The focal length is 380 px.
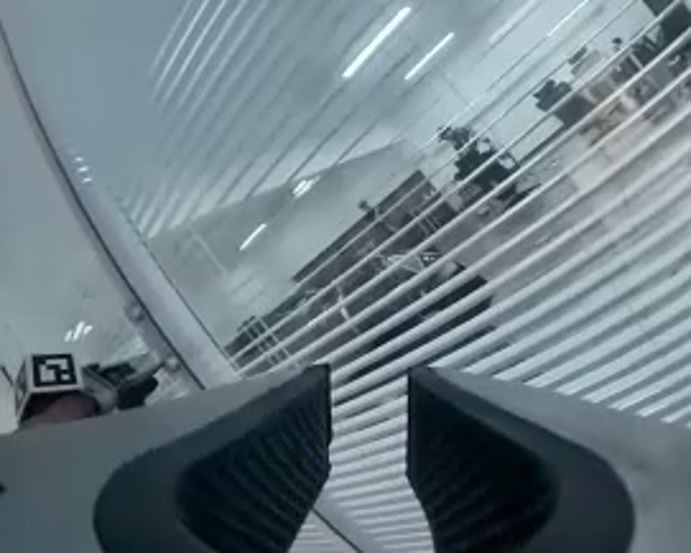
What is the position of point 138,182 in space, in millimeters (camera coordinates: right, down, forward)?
(-280, -115, 474)

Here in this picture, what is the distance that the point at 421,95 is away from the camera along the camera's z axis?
28.5cm

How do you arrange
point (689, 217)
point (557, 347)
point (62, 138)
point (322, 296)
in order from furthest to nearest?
1. point (62, 138)
2. point (322, 296)
3. point (557, 347)
4. point (689, 217)

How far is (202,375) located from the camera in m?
0.570

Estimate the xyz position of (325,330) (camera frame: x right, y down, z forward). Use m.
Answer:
(-0.022, 0.058, 0.424)

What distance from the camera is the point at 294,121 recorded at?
34.6 centimetres

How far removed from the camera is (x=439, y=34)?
10.06 inches

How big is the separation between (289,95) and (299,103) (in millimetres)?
14

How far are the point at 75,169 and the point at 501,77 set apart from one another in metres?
0.631

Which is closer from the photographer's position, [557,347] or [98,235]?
[557,347]

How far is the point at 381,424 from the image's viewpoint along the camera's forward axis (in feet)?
1.435

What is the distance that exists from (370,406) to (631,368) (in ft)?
0.861

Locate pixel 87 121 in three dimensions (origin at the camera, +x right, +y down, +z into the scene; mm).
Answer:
(-385, -208, 476)

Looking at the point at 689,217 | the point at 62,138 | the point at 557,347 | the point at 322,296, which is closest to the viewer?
the point at 689,217

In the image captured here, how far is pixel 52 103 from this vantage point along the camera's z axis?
51.0cm

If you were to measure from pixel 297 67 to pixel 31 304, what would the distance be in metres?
0.984

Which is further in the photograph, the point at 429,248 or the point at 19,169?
the point at 19,169

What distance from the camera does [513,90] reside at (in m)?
0.249

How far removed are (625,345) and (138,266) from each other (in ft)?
1.974

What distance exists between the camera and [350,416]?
0.454 meters

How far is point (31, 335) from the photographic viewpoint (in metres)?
0.977

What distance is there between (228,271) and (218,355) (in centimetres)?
14.4

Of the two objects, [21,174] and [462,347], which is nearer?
[462,347]
